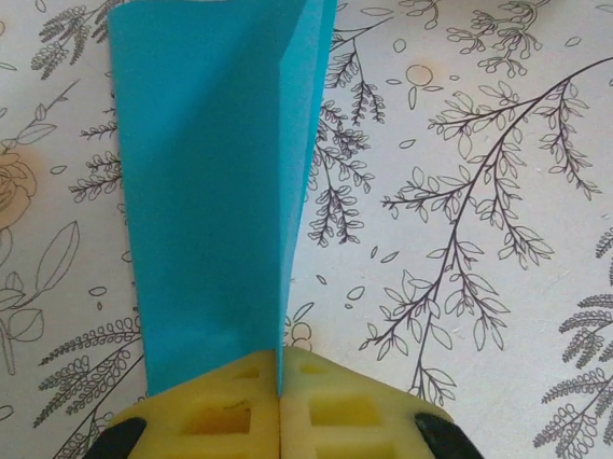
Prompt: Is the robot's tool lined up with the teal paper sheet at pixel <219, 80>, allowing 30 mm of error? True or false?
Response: false

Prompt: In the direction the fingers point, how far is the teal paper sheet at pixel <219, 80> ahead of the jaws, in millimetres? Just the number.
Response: 67

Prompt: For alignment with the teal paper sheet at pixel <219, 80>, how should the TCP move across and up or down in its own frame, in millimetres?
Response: left 18, up 53

